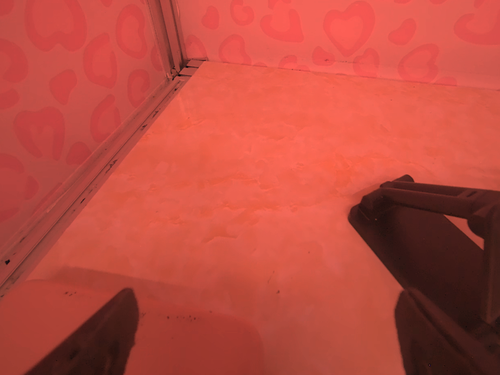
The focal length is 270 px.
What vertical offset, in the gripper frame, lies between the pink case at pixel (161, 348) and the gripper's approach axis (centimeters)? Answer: 6.9cm down
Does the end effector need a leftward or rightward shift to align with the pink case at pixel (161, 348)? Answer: Left
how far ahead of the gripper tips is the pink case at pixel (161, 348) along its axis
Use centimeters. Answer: Approximately 2.6cm
